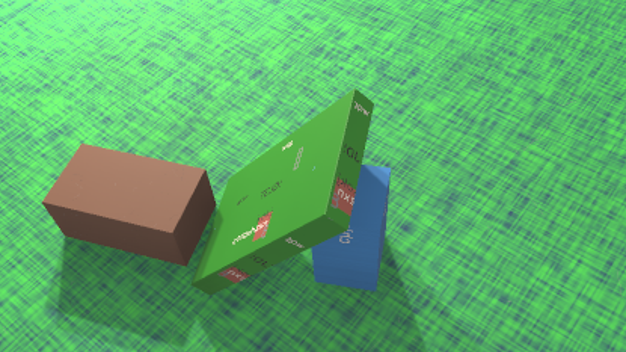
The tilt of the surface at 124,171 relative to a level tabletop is 0 degrees.
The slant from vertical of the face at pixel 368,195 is 90 degrees.
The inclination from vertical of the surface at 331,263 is 0 degrees.
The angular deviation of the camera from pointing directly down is 40 degrees.
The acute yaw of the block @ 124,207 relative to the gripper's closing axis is 19 degrees.
